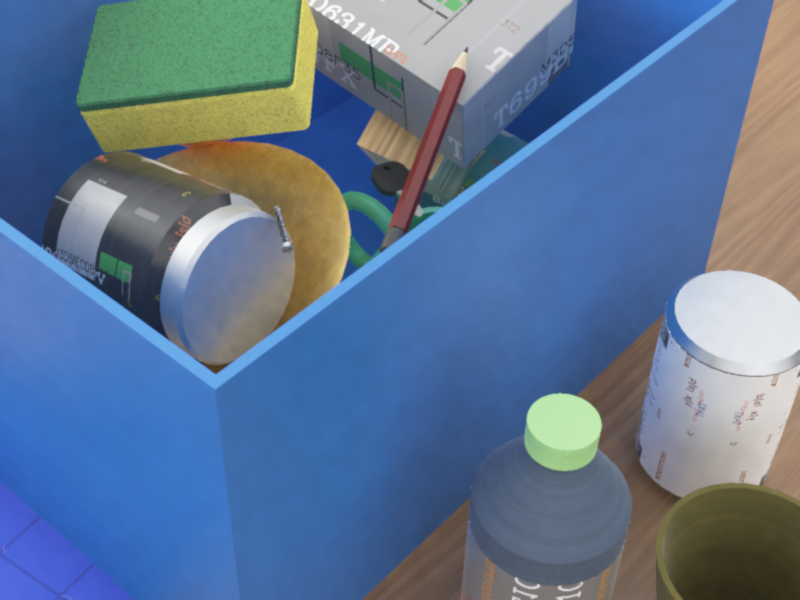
**Question:** The jar @ (174,253) — depth in centimetres? Tell me briefly.
**Answer:** In camera coordinates, the jar @ (174,253) has a depth of 57.7 cm.

**Question:** How far does point (537,346) lie from the point of view of this shot in centimetres? Tell me briefly.
**Answer:** The distance between the lens and point (537,346) is 66.0 cm.

**Question:** Say whether point (541,286) is located less than 40 cm from the camera that shot this.
**Answer:** No.

**Question:** How far away does the pencil @ (426,153) sit from the point where this was shot in centimetres? Tell me briefly.
**Answer:** The distance from the camera to the pencil @ (426,153) is 62.8 cm.

